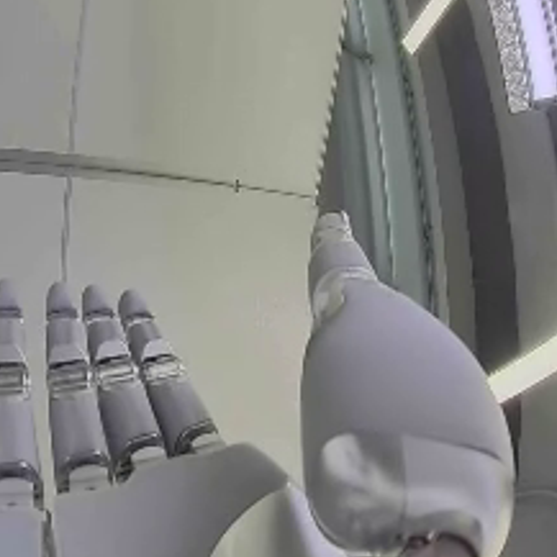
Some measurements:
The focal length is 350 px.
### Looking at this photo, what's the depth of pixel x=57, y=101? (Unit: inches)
28.3 in.

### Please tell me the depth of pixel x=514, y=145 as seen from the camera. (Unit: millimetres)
1875 mm.

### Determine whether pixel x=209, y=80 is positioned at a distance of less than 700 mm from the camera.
No.

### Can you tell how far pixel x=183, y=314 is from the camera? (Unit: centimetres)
92.4 cm.

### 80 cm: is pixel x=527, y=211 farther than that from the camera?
Yes.

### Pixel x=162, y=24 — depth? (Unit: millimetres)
827 mm.

